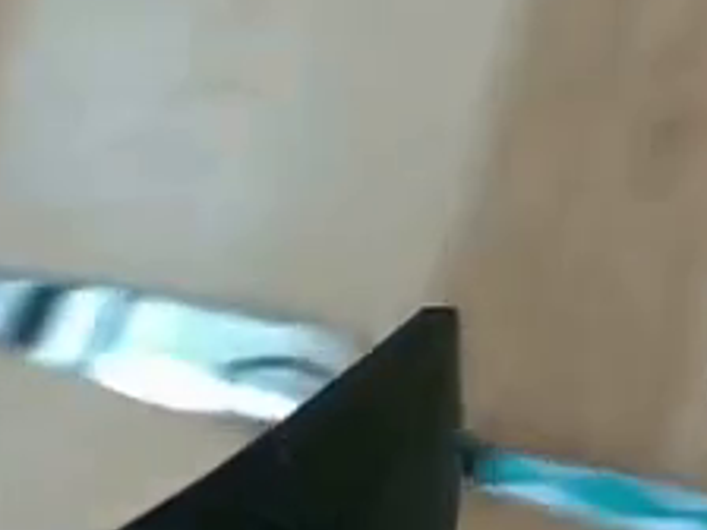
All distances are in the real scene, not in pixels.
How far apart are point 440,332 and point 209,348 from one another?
0.307 feet

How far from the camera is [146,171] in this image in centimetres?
18.6

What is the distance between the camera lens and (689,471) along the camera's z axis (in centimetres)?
17.8

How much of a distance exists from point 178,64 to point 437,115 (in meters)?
0.047

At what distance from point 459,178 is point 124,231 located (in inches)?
2.34

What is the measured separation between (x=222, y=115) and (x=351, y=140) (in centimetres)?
2.3

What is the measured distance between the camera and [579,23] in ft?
0.579

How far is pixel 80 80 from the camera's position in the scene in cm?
18.7

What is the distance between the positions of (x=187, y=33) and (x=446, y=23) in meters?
0.046

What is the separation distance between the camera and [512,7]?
0.178 metres

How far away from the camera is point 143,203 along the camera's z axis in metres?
0.187

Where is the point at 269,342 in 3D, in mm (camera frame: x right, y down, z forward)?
(-14, 13, 184)

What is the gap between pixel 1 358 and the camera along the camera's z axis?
0.191 meters

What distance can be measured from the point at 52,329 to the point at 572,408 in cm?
9.2

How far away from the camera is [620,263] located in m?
0.177

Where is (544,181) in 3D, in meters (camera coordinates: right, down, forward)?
(0.034, -0.015, 0.178)

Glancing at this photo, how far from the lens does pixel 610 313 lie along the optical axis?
0.178 meters

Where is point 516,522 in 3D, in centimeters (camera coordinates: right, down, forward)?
(2.9, 4.5, 18.1)
